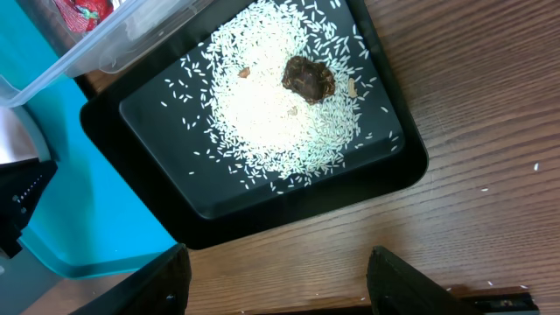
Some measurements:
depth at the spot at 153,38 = 9.7 in
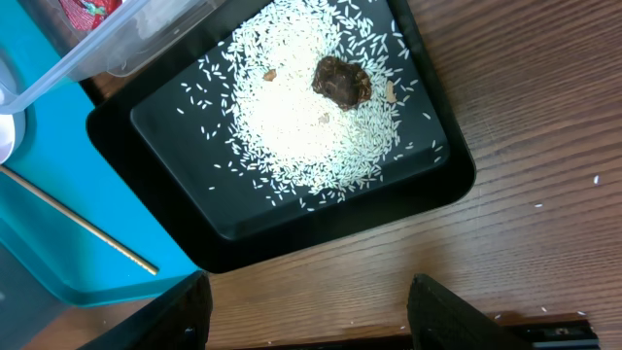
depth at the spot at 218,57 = 9.8 in
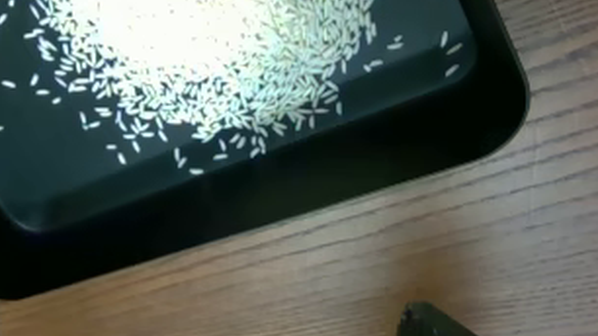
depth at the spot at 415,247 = 12.3 in
